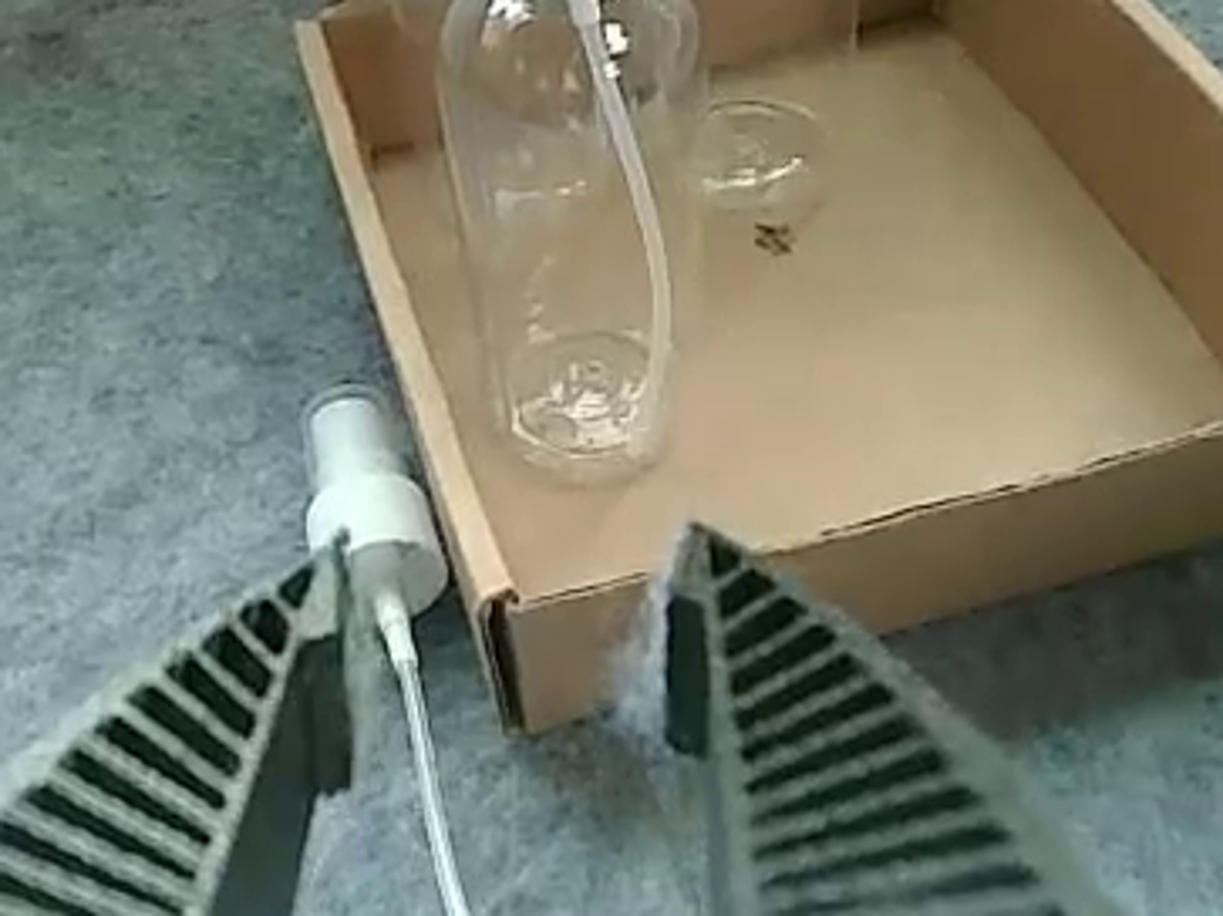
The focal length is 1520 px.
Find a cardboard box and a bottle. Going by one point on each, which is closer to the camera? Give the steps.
Cardboard box: pixel (1079, 331), depth ≈ 28.1 cm
Bottle: pixel (571, 45), depth ≈ 21.8 cm
Compare the depths: 21.8 < 28.1
Closer: bottle
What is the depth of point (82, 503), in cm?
28.7
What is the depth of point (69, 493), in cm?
28.9
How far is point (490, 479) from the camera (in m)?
0.277
